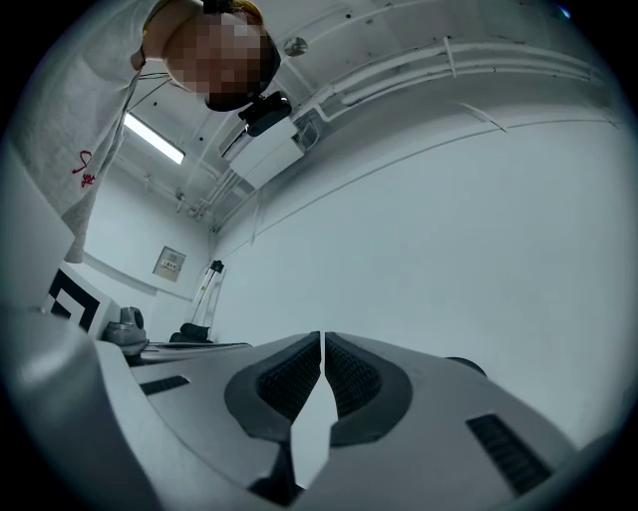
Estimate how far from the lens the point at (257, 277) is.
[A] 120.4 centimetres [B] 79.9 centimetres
A
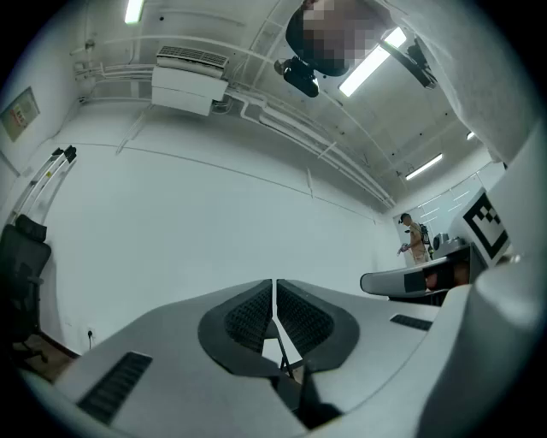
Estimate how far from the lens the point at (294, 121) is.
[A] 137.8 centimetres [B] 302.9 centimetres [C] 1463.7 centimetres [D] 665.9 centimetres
A
